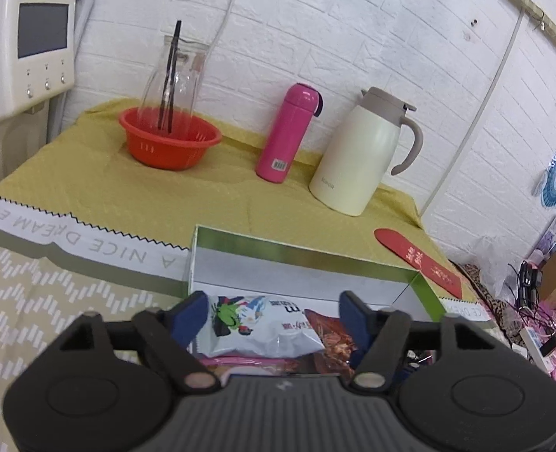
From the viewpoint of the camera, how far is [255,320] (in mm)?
232

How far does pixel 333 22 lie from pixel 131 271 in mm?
562

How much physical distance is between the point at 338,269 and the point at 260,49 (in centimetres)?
44.8

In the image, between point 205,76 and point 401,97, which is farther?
point 401,97

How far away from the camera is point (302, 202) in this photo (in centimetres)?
54.9

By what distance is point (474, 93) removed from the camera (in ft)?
1.89

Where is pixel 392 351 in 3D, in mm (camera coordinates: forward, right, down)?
(72, 32, 36)

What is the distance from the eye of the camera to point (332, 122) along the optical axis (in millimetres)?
599

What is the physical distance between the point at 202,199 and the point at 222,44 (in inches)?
12.64

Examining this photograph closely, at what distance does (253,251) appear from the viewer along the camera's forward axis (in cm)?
26.6

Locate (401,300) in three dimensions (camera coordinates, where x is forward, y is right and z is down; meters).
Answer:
(0.351, 0.164, 0.100)

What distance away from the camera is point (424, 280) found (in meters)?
0.33

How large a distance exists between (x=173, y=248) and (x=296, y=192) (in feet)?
1.06

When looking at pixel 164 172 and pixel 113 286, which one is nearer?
pixel 113 286

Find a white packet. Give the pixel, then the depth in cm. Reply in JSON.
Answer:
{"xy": [261, 328], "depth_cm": 22.8}

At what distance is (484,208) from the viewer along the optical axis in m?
0.80

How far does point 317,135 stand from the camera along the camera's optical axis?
61.1 cm

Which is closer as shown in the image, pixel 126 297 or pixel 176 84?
pixel 126 297
